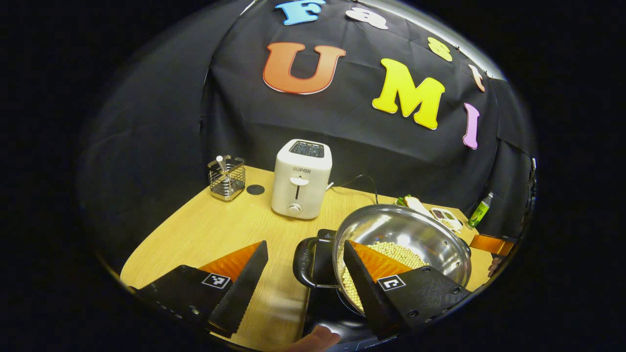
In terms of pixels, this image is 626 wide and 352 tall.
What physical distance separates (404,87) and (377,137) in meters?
0.288

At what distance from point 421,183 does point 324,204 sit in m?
0.507

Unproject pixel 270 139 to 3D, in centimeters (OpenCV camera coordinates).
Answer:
(-15.7, -17.1, 57.5)

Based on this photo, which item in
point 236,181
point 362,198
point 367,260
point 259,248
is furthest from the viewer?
point 362,198

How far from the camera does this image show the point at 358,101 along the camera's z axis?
1.659 ft

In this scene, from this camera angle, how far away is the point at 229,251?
0.219 metres

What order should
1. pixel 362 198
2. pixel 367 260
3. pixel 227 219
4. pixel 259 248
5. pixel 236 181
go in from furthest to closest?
1. pixel 362 198
2. pixel 236 181
3. pixel 227 219
4. pixel 259 248
5. pixel 367 260

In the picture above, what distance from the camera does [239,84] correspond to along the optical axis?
1.514ft

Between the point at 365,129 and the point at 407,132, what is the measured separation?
189 millimetres

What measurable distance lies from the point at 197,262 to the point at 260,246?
0.172 m

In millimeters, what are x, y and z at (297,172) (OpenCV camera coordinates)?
(-26, -13, 303)

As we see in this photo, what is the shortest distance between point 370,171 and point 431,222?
41.0 centimetres

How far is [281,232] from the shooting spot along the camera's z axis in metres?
0.297

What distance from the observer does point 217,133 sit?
1.815 feet

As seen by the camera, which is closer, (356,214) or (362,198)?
(356,214)

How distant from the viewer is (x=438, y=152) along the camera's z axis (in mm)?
528

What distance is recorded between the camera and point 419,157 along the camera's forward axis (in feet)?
1.824

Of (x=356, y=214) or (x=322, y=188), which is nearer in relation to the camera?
(x=356, y=214)

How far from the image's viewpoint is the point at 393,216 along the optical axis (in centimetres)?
24.4

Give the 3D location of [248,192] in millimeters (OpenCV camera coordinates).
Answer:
(-170, 45, 401)

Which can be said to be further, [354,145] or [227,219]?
[354,145]

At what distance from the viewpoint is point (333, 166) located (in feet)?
2.000

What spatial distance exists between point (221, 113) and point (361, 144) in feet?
1.943
